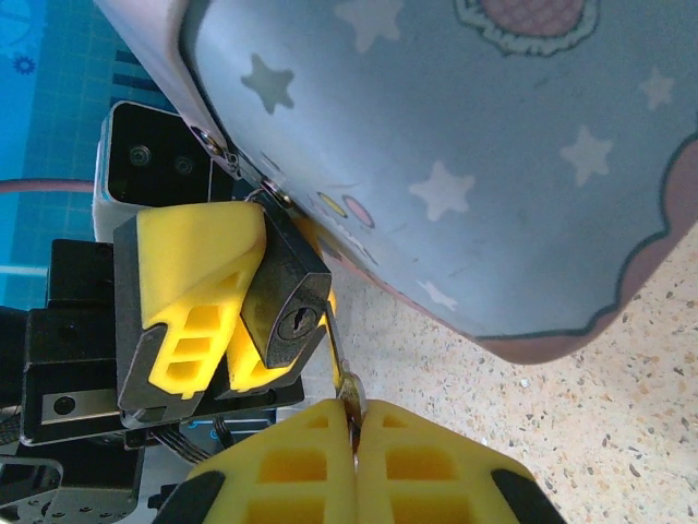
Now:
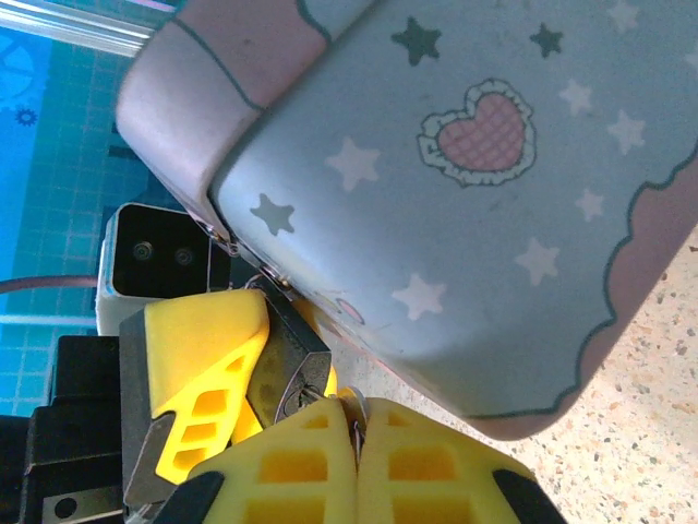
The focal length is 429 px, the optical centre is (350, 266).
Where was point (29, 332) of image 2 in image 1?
[33, 282]
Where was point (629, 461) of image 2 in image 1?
[663, 312]
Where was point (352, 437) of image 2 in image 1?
on the gripper
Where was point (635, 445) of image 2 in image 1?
[669, 295]
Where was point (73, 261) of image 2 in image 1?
[76, 213]
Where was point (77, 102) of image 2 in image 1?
[77, 51]
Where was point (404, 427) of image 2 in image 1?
on the gripper
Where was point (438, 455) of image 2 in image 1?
on the gripper
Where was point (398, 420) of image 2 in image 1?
on the gripper
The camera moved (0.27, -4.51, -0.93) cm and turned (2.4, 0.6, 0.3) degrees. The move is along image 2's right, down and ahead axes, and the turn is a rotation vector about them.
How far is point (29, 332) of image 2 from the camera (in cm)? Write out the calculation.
In image 1: (33, 282)
Lens distortion: small
With the camera's turn undone = (33, 282) rotated by (-2.4, -0.6, -0.3) degrees = (25, 302)
Disparity in y = 302 - 332 = -30 px
Pixels from centre = 302 - 266 = 36 px
Depth = (focal length · move down - pixels from centre · move ahead) / disparity = (429 · (-4.51) - 36 · (-0.93)) / (-30) = (-1934.79 - (-33.48)) / (-30) = -1901.31 / (-30) = 63.4 cm
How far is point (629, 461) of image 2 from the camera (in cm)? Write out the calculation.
In image 1: (663, 312)
Lens distortion: small
With the camera's turn undone = (663, 312) rotated by (-2.4, -0.6, -0.3) degrees = (658, 328)
Disparity in y = 328 - 461 = -133 px
Pixels from centre = 328 - 266 = 62 px
Depth = (focal length · move down - pixels from centre · move ahead) / disparity = (429 · (-4.51) - 62 · (-0.93)) / (-133) = (-1934.79 - (-57.66)) / (-133) = -1877.13 / (-133) = 14.1 cm
